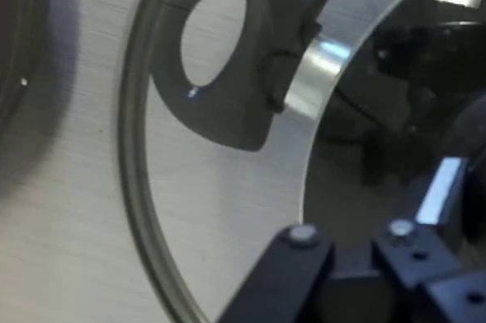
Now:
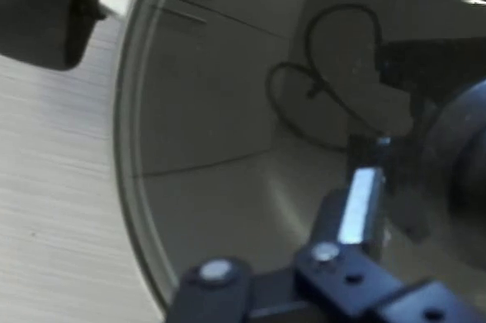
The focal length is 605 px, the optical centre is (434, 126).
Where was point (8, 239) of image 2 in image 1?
[184, 261]
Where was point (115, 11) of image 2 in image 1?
[296, 108]
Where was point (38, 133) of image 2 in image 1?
[209, 177]
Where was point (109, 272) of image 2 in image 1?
hidden
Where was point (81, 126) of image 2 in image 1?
[243, 172]
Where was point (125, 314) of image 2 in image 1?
out of view
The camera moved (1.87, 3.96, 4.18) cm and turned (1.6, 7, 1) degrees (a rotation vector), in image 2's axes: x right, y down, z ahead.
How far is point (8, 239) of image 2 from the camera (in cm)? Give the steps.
Same point in image 1: (184, 261)
Lens distortion: small
Corrected for the turn = (184, 261) rotated by (-1.6, -7, -1) degrees = (93, 293)
Parallax in x = 93 − 8 = 85 px
Pixels from centre = 93 − 434 = -341 px
Depth = (focal length × move right − pixels from centre × move ahead) / parallax = (605 × 1.87 − (-341) × 4.18) / 85 = (1131.35 − (-1425.38)) / 85 = 2556.73 / 85 = 30.1 cm
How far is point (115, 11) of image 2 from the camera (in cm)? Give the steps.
Same point in image 1: (296, 108)
Lens distortion: small
Corrected for the turn = (296, 108) rotated by (-1.6, -7, -1) degrees = (216, 128)
Parallax in y = 128 − 11 = 117 px
Pixels from centre = 128 − 126 = 2 px
Depth = (focal length × move down − pixels from centre × move ahead) / parallax = (605 × 3.96 − 2 × 4.18) / 117 = (2395.8 − 8.36) / 117 = 2387.44 / 117 = 20.4 cm
